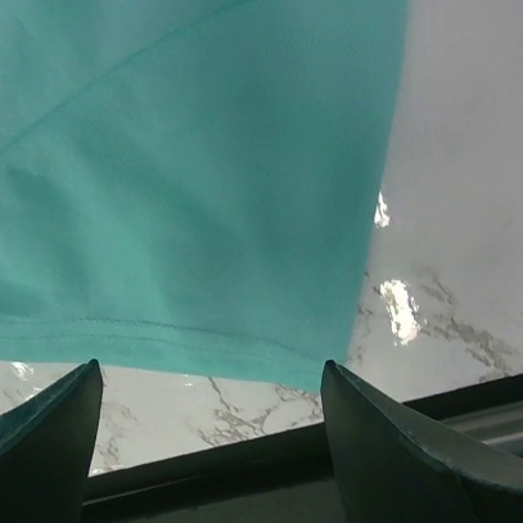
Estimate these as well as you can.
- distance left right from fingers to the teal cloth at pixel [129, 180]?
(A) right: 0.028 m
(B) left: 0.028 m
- (B) left: 0.028 m
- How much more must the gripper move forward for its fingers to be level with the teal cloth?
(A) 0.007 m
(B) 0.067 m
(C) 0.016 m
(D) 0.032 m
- (B) 0.067 m
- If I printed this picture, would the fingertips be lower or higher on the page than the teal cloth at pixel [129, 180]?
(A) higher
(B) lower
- (B) lower
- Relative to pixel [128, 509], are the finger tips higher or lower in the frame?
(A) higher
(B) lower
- (A) higher
